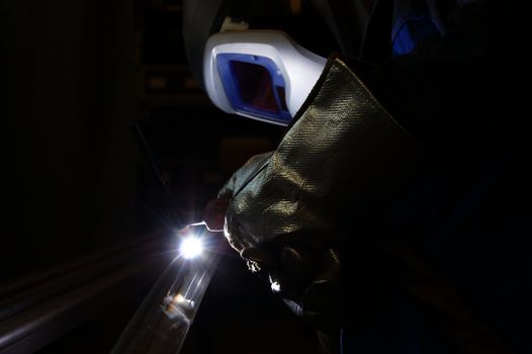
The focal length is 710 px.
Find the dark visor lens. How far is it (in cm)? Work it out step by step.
Pixel: (254, 86)
Endpoints: (236, 61), (273, 111)
Span in the image = sqrt((273 - 236)**2 + (111 - 61)**2) = 62 px
Real span ~ 10.4 cm
Depth = focal length * real span / span in the image = 710 * 10.4 / 62 = 119.1 cm
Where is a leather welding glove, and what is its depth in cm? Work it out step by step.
Pixel: (318, 192)
Endpoints: (273, 289), (364, 85)
Span in the image = sqrt((364 - 273)**2 + (289 - 85)**2) = 223 px
Real span ~ 24.6 cm
Depth = focal length * real span / span in the image = 710 * 24.6 / 223 = 78.3 cm
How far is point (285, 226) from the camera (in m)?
0.794
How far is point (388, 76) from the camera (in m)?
0.748
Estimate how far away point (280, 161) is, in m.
0.807
